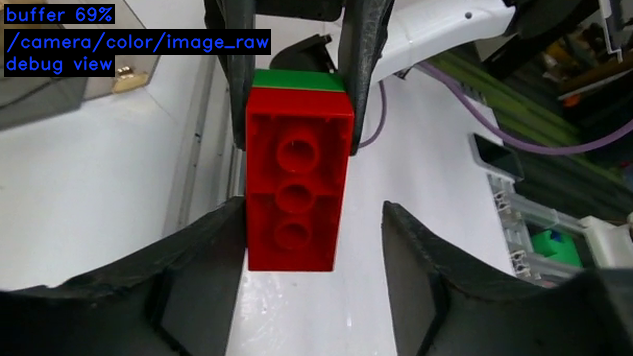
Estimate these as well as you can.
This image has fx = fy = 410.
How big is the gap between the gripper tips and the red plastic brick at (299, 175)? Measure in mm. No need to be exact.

24 mm.

